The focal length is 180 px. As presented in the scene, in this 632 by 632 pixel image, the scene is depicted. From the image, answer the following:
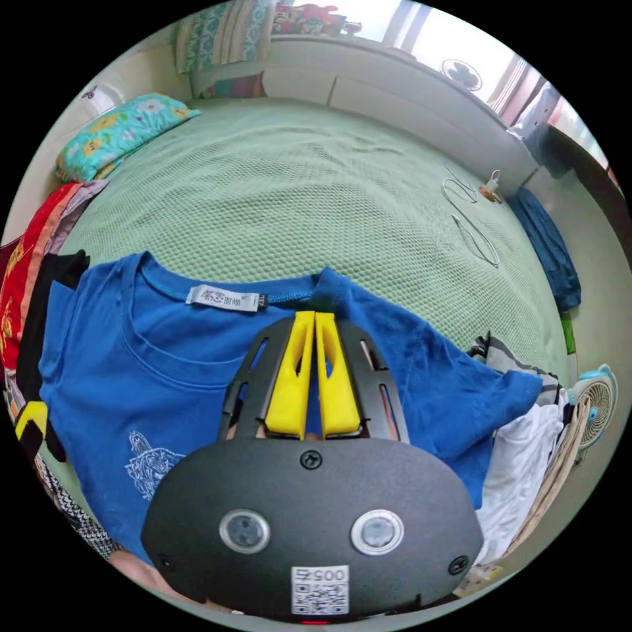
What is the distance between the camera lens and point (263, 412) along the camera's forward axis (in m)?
0.062

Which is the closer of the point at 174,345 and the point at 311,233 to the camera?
the point at 174,345

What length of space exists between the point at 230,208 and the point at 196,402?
19.7cm

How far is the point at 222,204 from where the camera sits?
17.3 centimetres

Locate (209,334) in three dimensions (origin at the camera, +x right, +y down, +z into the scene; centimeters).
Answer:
(-8.2, 1.1, 12.4)

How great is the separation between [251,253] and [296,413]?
0.147 m

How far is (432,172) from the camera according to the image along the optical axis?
368 millimetres

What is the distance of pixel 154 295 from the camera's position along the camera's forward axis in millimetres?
124

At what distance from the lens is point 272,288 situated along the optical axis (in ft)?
0.491

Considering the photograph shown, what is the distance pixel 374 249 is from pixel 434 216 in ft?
0.668

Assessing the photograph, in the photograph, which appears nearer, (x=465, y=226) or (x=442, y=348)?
(x=442, y=348)

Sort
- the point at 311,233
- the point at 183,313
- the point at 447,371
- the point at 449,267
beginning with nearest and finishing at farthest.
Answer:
the point at 183,313, the point at 447,371, the point at 311,233, the point at 449,267

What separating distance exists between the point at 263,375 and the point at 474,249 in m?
0.395

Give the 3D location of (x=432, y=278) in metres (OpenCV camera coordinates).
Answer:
(0.139, -0.050, 0.194)

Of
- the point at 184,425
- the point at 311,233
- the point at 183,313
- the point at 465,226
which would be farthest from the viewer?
the point at 465,226

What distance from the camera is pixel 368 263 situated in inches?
7.06

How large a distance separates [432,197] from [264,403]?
0.459 m

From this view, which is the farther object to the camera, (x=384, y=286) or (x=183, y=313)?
(x=384, y=286)

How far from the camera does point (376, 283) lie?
17.2 centimetres

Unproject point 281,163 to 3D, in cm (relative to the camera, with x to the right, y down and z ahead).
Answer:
(-5.6, -24.2, 22.2)

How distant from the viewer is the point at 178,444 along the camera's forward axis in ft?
0.317

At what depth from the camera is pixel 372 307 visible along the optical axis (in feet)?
0.502

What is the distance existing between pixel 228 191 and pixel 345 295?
0.197 m
